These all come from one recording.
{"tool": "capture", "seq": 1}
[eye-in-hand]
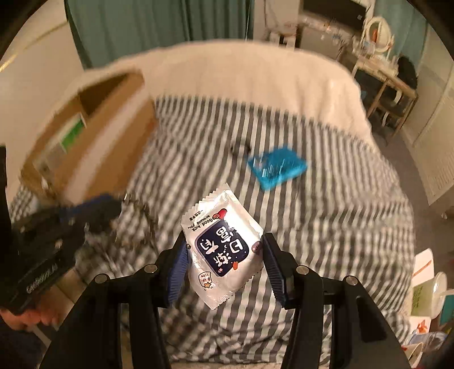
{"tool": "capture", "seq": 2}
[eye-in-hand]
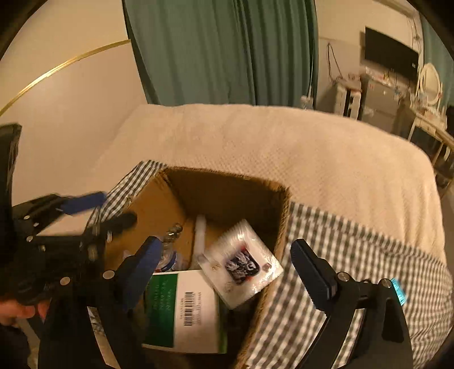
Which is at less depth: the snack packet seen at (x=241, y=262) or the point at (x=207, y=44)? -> the snack packet seen at (x=241, y=262)
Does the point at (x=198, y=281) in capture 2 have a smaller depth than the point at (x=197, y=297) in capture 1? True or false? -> true
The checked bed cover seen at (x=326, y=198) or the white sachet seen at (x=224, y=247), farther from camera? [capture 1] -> the checked bed cover
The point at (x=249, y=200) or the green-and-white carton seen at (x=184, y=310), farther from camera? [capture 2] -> the point at (x=249, y=200)
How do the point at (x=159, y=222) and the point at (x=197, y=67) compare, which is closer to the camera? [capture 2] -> the point at (x=159, y=222)
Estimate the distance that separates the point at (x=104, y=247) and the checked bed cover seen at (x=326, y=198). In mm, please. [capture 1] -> around 349mm
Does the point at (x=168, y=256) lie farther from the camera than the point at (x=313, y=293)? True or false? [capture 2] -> true
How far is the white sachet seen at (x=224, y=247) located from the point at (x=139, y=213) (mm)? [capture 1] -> around 207mm
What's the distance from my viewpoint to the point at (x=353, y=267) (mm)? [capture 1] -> around 185mm
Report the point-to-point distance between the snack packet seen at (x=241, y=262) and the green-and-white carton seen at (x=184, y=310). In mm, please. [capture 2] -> around 66mm
